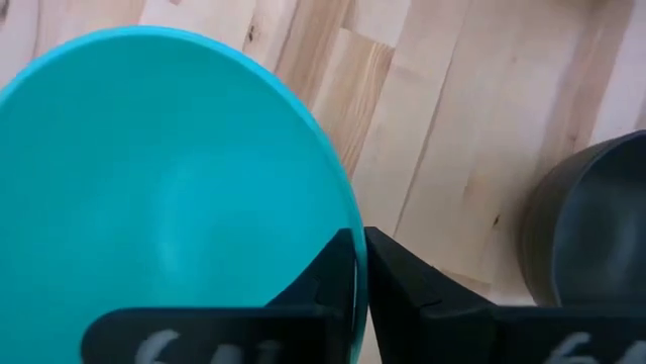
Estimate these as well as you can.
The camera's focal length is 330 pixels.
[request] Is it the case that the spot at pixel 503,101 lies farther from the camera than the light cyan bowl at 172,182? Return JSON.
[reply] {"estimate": true}
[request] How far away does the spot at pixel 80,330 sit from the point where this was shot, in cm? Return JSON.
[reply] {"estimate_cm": 13.4}
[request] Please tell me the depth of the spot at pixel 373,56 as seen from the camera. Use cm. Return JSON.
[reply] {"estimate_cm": 24.3}
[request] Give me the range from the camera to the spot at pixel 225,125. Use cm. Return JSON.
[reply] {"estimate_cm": 13.6}
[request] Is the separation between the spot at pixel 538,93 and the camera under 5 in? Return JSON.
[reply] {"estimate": false}
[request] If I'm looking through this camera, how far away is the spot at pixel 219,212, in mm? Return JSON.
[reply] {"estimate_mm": 157}
